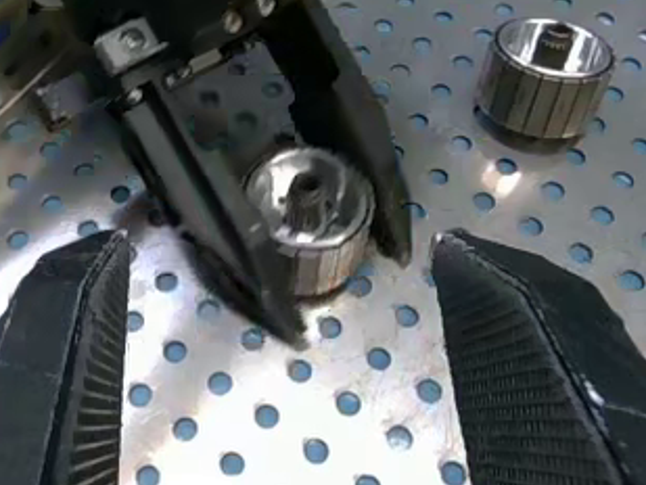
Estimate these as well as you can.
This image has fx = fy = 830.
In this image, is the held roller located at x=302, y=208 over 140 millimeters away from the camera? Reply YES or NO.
YES
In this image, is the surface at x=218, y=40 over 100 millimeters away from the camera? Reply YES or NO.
YES
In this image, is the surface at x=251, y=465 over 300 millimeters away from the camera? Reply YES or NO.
NO
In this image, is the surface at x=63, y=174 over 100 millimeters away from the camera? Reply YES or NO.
YES
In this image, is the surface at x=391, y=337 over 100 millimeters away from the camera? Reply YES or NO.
YES
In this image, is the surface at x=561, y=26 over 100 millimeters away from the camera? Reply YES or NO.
YES
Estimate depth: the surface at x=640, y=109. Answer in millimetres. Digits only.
269
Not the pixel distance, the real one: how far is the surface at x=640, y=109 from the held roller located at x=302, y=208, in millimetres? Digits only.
114
